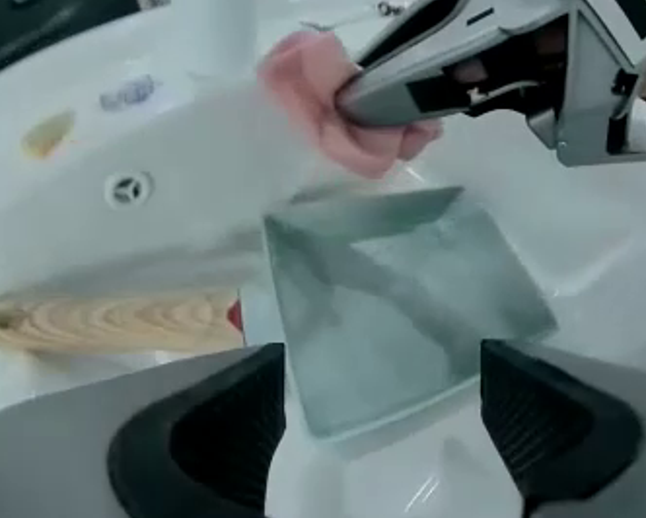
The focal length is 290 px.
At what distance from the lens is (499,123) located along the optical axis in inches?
8.68

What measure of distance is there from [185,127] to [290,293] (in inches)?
5.30

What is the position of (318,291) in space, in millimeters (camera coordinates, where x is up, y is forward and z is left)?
(-25, 231, 4)

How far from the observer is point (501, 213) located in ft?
0.84

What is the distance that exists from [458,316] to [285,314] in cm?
13.8

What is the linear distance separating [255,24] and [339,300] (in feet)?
0.67

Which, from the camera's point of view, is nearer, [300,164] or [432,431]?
[432,431]

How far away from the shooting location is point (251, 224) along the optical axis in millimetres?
242

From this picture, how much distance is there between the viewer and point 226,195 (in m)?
0.21

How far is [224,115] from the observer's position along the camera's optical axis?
0.17m

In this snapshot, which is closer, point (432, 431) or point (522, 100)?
point (522, 100)

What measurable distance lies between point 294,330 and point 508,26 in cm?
20.9

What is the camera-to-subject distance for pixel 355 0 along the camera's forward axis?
0.23m

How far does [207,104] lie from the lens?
16.1 cm

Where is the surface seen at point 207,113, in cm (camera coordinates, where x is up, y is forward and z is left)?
(8.5, 16.5, 7.4)

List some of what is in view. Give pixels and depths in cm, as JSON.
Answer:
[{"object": "pan", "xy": [392, 298], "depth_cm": 23.4}]

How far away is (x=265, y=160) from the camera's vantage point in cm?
21.4
